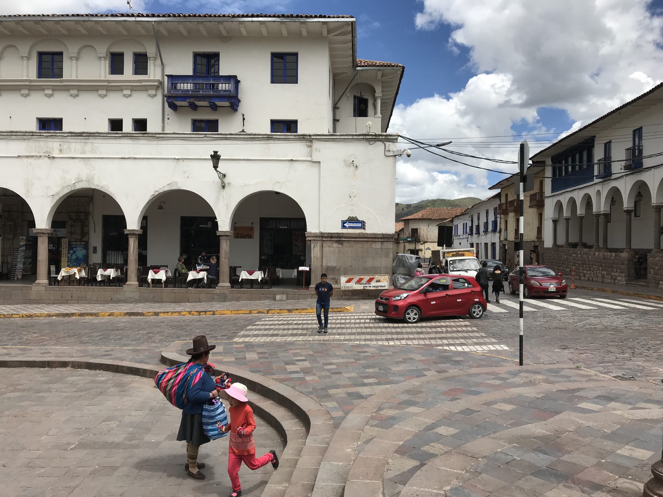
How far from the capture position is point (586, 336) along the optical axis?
1143 centimetres

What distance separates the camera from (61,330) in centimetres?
1359

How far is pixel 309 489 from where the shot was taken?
13.9 ft

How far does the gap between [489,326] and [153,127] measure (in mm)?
18076

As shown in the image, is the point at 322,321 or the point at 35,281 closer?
the point at 322,321

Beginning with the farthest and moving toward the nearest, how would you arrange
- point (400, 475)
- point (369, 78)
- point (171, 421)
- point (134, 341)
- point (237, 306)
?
point (369, 78) → point (237, 306) → point (134, 341) → point (171, 421) → point (400, 475)

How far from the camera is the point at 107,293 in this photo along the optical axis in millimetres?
19141

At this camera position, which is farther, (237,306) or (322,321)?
(237,306)

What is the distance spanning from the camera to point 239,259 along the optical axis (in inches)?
885

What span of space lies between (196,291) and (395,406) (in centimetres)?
1412

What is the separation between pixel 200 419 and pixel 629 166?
27039 mm

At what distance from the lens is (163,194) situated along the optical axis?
21.7 meters

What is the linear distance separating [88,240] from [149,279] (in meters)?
5.41

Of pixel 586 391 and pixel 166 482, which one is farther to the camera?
pixel 586 391

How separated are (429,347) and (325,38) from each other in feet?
56.4

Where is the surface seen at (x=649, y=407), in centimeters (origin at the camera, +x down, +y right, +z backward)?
(186, 373, -580)

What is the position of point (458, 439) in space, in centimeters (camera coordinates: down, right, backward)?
(188, 125, -488)

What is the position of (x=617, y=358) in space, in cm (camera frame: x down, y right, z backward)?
(200, 516, -895)

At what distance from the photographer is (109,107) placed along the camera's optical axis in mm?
23578

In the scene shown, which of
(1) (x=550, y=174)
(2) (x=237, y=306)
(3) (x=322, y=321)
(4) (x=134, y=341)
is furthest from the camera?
(1) (x=550, y=174)

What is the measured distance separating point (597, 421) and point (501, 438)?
126 cm

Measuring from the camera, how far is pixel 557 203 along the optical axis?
36656 millimetres

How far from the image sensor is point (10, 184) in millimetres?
19188
